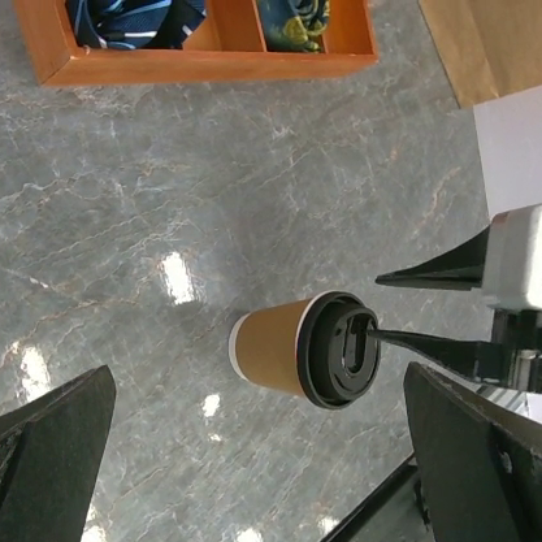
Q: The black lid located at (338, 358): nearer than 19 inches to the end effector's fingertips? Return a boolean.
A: True
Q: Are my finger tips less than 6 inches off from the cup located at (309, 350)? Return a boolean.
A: False
